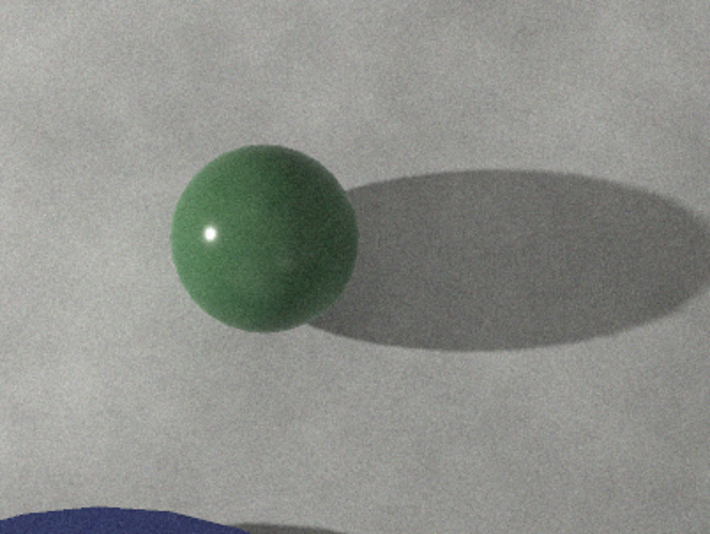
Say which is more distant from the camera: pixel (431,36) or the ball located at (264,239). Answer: pixel (431,36)
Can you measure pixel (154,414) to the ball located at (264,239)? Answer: 7.6cm
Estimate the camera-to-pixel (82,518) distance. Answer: 47.7cm
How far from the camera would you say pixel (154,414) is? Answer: 50.7cm
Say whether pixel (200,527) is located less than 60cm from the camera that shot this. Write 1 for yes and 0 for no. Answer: 1
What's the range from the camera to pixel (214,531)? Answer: 47.7cm
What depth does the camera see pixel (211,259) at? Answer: 47.1cm
